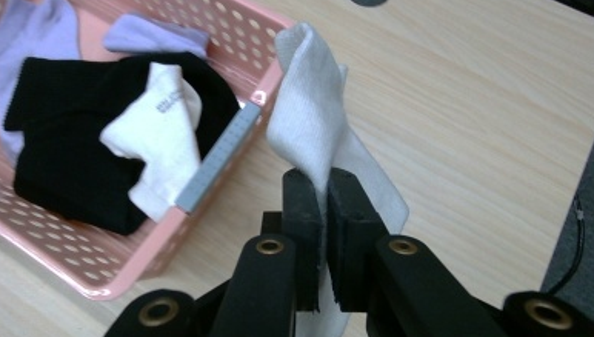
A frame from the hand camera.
Compute the norm of the vector from the black sock near (x=70, y=154) to pixel (x=493, y=234). I need it in mm.
341 mm.

Compute the norm of the vector from pixel (x=505, y=211) to pixel (x=317, y=153). I need it in mm.
252 mm.

Compute the norm of the vector from pixel (x=206, y=28) to pixel (x=30, y=156). I need it in mm.
170 mm.

Compute the norm of the vector from pixel (x=333, y=130) to pixel (x=117, y=25). I need it in mm.
283 mm.

What depth does the camera see pixel (x=30, y=156) at in mm?
245 mm.

